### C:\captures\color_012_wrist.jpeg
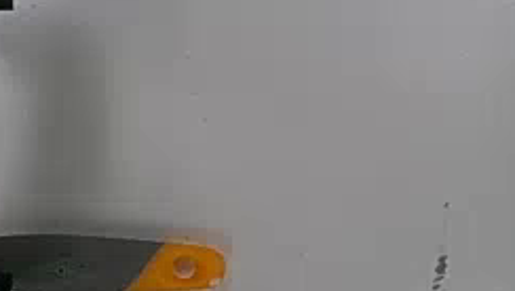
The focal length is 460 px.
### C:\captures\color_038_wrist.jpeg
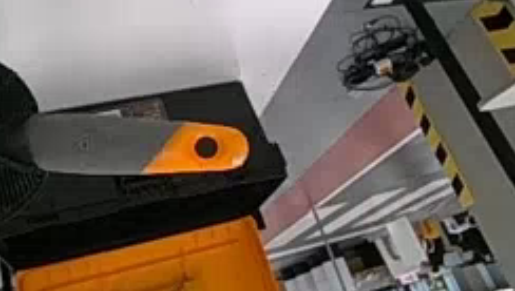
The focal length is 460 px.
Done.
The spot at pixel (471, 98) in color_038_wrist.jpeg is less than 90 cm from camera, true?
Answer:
nope
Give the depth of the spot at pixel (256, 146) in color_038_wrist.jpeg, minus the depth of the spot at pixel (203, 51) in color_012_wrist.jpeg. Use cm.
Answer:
37.3 cm
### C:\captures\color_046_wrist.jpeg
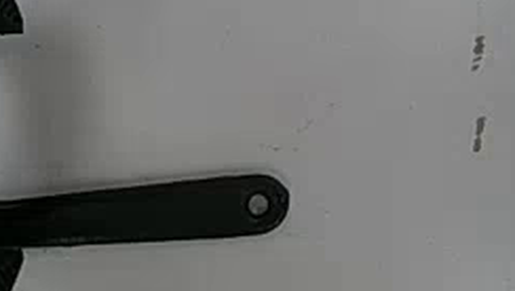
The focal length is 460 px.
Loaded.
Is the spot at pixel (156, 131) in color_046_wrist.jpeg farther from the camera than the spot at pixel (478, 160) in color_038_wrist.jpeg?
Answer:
nope
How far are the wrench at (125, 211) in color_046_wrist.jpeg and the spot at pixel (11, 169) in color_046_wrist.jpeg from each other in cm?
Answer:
5.1 cm
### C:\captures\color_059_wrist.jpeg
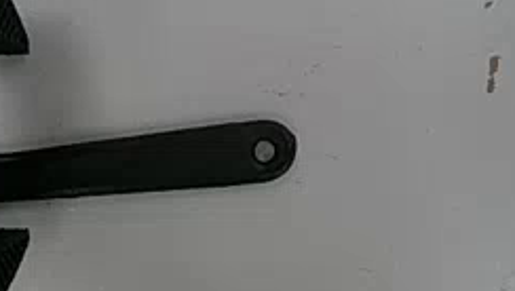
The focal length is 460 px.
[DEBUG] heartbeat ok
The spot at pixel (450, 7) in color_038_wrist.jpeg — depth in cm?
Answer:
227.1 cm
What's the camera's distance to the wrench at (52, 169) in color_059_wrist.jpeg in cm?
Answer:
17.0 cm
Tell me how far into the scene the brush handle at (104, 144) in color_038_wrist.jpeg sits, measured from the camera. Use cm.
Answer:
18.0 cm
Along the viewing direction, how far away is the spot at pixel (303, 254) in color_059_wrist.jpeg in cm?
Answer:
20.2 cm
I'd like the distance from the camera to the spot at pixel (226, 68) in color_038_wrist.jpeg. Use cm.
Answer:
58.1 cm
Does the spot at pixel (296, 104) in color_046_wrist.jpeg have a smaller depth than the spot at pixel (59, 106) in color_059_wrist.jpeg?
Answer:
nope
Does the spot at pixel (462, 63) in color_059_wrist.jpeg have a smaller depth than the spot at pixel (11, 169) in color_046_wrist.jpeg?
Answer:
nope
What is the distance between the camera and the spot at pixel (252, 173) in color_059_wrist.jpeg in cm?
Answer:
18.8 cm
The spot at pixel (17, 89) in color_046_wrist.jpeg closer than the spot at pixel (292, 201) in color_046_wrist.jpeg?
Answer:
yep
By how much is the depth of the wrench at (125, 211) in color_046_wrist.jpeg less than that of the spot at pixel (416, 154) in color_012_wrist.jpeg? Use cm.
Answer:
3.7 cm
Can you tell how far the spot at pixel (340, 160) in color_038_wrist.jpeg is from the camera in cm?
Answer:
418.5 cm
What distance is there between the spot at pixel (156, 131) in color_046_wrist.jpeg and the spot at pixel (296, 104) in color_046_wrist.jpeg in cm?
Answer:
6.1 cm
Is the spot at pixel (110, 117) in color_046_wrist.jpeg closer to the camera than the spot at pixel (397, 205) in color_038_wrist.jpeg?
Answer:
yep
